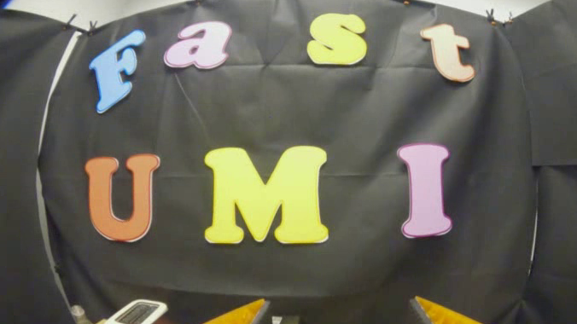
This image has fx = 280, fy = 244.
i need the depth for point [442, 298]
[inches] Number only.
Answer:
25.0
how far past point [399, 308] is point [361, 54], depth-wise
[inches] Number only.
Answer:
5.6
Based on this photo, what's the distance between point [243, 195] and point [361, 54] in inches? Number only.
Answer:
24.1
